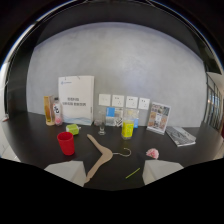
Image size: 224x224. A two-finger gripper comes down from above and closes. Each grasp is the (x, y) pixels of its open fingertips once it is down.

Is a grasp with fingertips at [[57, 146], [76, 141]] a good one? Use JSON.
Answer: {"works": true}

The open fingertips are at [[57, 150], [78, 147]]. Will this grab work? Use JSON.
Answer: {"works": false, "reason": "slips"}

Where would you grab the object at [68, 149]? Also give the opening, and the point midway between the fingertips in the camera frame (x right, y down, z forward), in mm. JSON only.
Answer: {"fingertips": [[56, 143], [75, 139]], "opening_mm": 90, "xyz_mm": [-196, 125, 323]}

